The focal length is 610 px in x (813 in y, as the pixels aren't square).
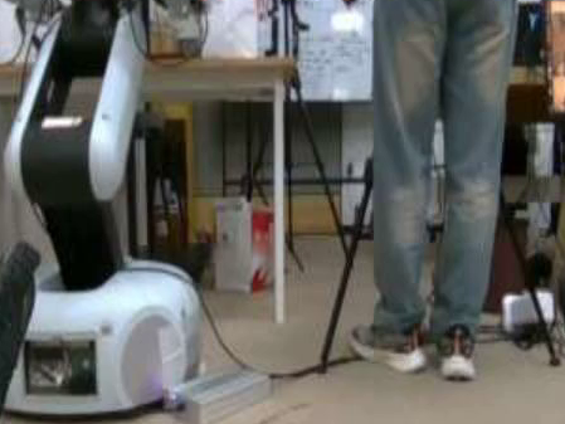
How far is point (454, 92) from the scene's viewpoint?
1.562 meters

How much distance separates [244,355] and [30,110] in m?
0.783

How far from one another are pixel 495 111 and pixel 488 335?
2.060 feet

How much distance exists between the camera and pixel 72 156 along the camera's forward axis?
4.298 ft

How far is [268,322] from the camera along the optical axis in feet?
6.912

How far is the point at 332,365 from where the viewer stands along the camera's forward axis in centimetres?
170.5

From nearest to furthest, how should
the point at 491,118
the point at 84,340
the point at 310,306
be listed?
the point at 84,340 → the point at 491,118 → the point at 310,306

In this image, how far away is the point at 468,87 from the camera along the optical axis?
60.74 inches

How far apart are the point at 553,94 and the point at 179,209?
1979 mm

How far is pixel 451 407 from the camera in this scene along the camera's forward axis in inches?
56.50

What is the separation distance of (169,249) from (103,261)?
172.7 cm

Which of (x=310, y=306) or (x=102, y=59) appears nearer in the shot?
(x=102, y=59)

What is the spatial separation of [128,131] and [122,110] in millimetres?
41

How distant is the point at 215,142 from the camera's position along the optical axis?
3.789 meters

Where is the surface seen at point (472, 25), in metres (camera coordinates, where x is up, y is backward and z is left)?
(0.330, -1.532, -0.452)

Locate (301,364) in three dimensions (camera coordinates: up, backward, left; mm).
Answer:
(-324, -1721, -52)

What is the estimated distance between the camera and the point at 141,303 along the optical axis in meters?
1.368

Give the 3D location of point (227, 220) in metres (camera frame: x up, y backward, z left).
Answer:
(-0.031, -2.515, 0.229)

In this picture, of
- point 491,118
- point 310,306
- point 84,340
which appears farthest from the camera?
point 310,306

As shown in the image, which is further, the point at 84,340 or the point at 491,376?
the point at 491,376

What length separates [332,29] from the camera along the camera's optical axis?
4041mm

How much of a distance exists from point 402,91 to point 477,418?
2.009ft

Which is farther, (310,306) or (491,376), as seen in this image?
(310,306)
